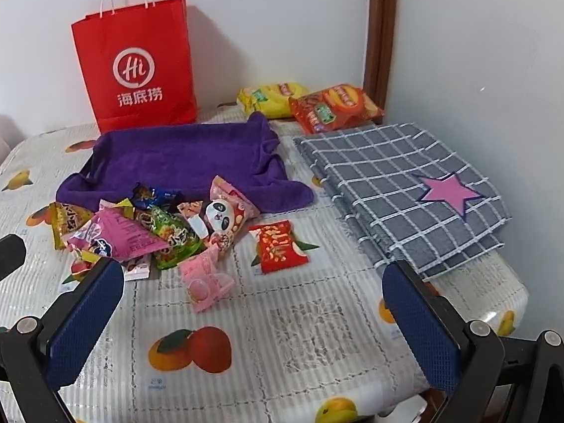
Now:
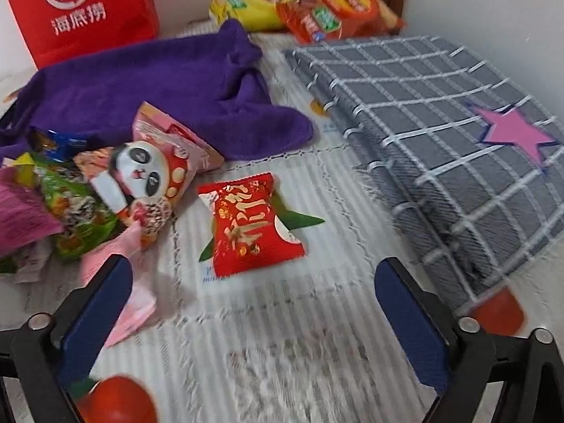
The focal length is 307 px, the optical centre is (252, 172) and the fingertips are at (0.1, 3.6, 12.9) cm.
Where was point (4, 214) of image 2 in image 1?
[129, 235]
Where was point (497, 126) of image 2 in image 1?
[434, 189]
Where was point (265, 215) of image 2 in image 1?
[288, 241]
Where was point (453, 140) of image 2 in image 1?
[399, 201]
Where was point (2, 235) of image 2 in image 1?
[128, 247]
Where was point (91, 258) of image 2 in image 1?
[187, 263]
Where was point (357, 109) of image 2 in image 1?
[340, 183]
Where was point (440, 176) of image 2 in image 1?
[384, 221]
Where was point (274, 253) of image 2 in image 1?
[292, 261]
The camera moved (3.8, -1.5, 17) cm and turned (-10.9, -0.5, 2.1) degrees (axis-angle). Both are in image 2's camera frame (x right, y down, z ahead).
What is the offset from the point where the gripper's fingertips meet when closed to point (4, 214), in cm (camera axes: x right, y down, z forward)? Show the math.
In image 1: (129, 235)
Lens distortion: too large to triangulate
Depth by eye ≈ 15.8 cm
Right of the camera ≈ -17.1 cm
Down from the camera ≈ 2.9 cm
From the fingertips = (right, down, depth) - fingertips = (-17.1, 2.9, 15.8) - (0.1, 3.6, 12.9) = (-17.2, -0.7, 2.9) cm
Is that point where the fingertips would close? no
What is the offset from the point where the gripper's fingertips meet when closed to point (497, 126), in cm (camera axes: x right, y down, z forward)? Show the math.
In image 1: (434, 189)
Lens distortion: too large to triangulate
Depth by eye ≈ 22.4 cm
Right of the camera ≈ 23.8 cm
Down from the camera ≈ -4.5 cm
From the fingertips = (right, down, depth) - fingertips = (23.8, -4.5, 22.4) - (0.1, 3.6, 12.9) = (23.7, -8.1, 9.5) cm
Is that point where the fingertips would close? no
